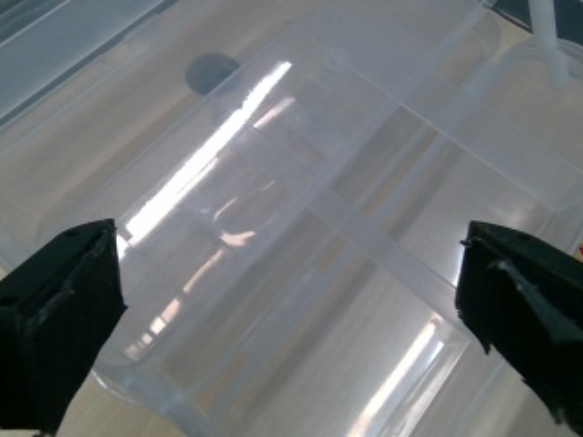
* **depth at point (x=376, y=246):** 30.8 centimeters
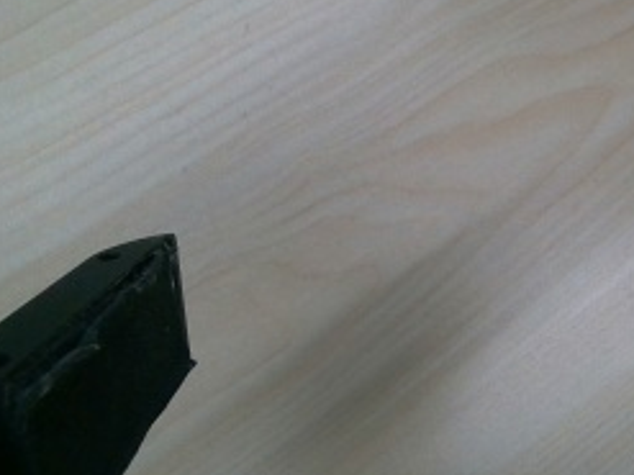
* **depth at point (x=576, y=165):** 16.6 centimeters
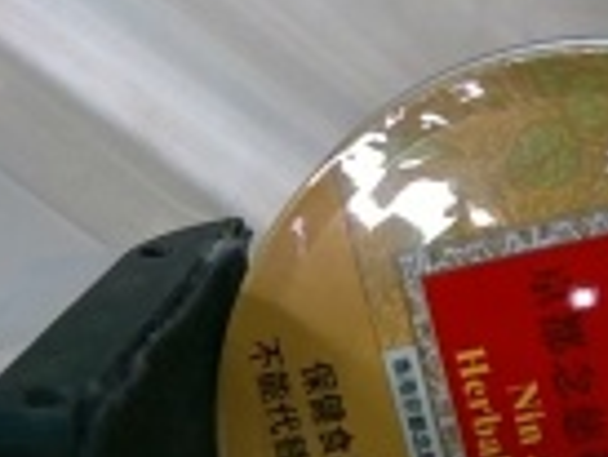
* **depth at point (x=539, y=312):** 7.2 centimeters
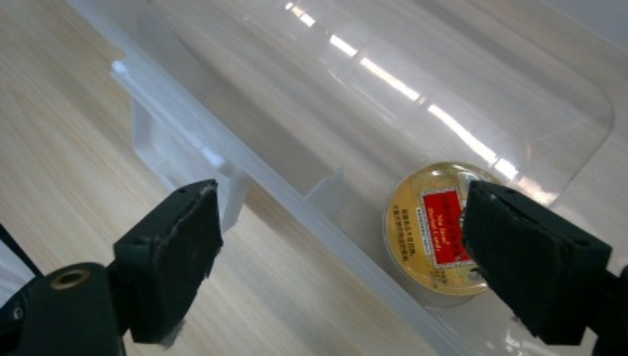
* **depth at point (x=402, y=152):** 20.5 centimeters
